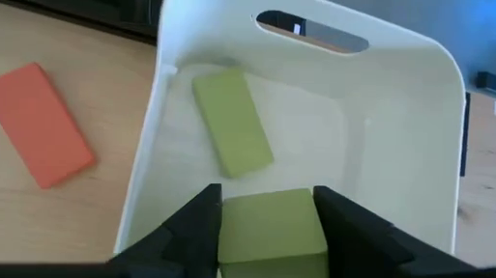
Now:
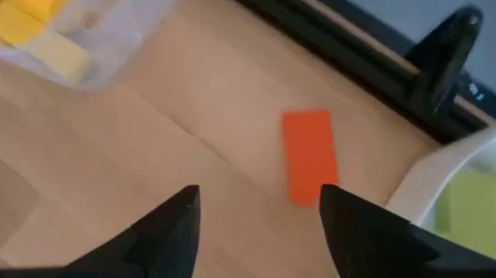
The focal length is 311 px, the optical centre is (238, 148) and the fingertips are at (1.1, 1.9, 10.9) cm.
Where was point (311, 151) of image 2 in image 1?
[41, 122]
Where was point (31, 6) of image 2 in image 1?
out of view
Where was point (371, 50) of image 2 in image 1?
out of view
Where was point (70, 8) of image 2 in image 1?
out of view
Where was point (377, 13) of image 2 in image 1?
out of view
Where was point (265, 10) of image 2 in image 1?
out of view
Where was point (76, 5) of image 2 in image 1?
out of view
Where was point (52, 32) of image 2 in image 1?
out of view
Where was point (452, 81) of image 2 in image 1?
out of view
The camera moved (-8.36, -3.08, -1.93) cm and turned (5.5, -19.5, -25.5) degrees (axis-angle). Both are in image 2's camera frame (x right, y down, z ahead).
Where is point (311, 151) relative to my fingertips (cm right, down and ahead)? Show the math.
In image 1: (41, 122)
Lens distortion: small
Corrected for the turn = (41, 122) rotated by (-5.5, 19.5, 25.5) degrees = (185, 103)
Disparity in x = 185 - 311 = -126 px
Pixels from centre = 185 - 238 = -53 px
Depth = (focal length × move right - pixels from centre × move ahead) / disparity = (311 × (-8.36) - (-53) × (-1.93)) / (-126) = (-2599.96 - 102.29) / (-126) = -2702.25 / (-126) = 21.4 cm
Right of the camera = (x - centre x) × depth / focal length = (311 - 238) × 21.4 / 311 = 5.0 cm
Down from the camera = (y - centre y) × depth / focal length = (151 - 148) × 21.4 / 311 = 0.2 cm
Offset = (right, down, depth) - fingertips = (5.0, 0.2, 21.4) - (1.1, 1.9, 10.9) = (3.9, -1.7, 10.5) cm
Between the fingers? no
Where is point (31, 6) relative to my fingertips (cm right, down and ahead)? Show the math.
In image 1: out of view, so can't triangulate
Depth by eye ≈ 20.7 cm
Right of the camera ≈ -14.0 cm
Down from the camera ≈ -9.6 cm
Offset = (right, down, depth) - fingertips = (-14.0, -9.6, 20.7) - (1.1, 1.9, 10.9) = (-15.1, -11.5, 9.8) cm
Between the fingers? no
